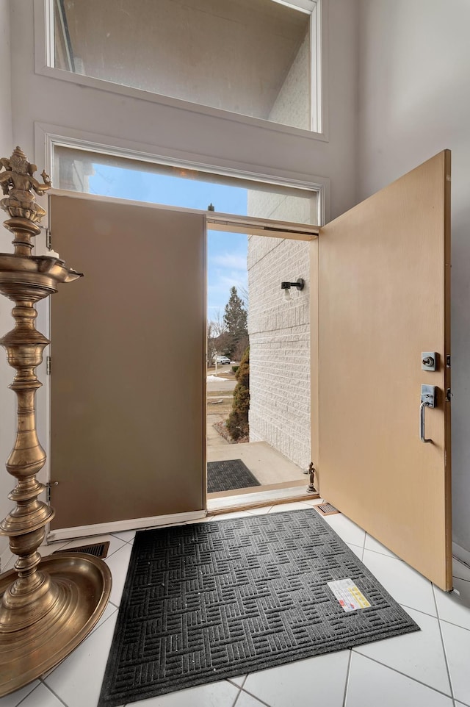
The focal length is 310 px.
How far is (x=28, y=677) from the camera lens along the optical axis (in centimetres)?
101

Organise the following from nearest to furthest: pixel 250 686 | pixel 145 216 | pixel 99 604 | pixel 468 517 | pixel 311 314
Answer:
pixel 250 686, pixel 99 604, pixel 468 517, pixel 145 216, pixel 311 314

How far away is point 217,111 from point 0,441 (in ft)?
7.98

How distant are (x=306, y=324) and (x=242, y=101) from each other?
1949mm

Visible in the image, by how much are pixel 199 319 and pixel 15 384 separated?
3.62 ft

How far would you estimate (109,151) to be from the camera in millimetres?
1945

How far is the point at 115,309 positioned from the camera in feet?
6.31

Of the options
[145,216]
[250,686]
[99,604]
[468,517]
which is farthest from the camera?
[145,216]

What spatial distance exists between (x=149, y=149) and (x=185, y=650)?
2.61 metres

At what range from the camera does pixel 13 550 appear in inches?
48.2

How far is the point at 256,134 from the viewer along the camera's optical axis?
2.20 meters

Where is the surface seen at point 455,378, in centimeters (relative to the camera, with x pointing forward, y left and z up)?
(168, -121, -13)

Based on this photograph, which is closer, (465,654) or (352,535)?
(465,654)

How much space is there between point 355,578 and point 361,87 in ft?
11.0

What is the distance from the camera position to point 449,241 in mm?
1382

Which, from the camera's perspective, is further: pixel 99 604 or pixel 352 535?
pixel 352 535

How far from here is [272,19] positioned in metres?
2.41

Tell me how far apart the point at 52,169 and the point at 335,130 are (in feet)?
6.80

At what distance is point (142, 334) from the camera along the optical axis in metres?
1.97

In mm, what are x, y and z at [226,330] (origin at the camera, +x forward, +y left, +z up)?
(5383, 148, 406)

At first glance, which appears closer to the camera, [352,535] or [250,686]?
[250,686]

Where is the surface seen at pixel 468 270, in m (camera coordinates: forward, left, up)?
(1.60, -1.21, 0.43)

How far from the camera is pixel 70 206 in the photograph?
6.00ft
